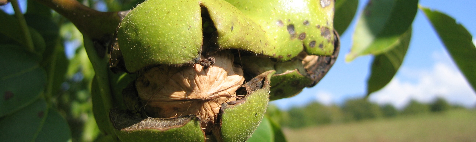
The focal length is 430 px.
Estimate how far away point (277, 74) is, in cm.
15.6
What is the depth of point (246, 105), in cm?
13.1
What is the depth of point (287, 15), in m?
0.156
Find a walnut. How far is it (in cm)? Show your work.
Pixel: (191, 89)
Endpoints: (140, 97), (243, 78)
Size in the image = √((243 - 140)² + (97 - 78)²) = 105 px
Physical size ≈ 3.3 cm
Depth = focal length × physical size / size in the image = 430 × 3.3 / 105 = 13.5 cm
